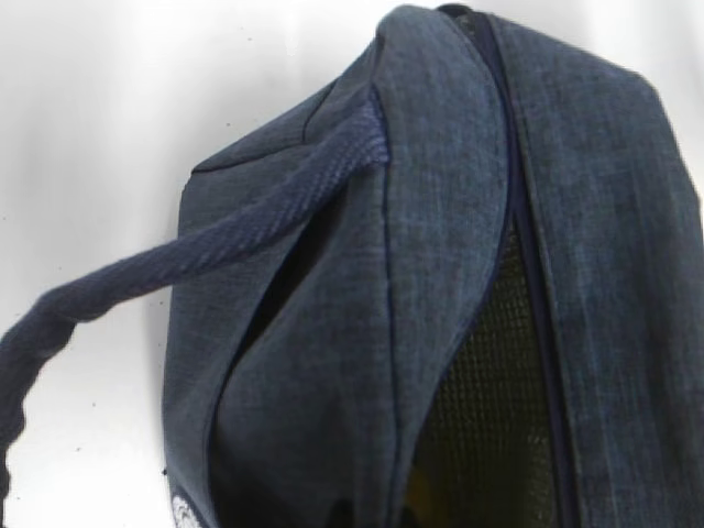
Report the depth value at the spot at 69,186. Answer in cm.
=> 27 cm
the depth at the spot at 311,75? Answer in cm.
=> 31 cm
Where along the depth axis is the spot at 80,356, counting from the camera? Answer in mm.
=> 264 mm
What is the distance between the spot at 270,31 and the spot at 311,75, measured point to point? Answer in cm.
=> 3 cm
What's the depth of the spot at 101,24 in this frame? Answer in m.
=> 0.27 m
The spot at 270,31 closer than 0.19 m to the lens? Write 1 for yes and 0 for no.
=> 0
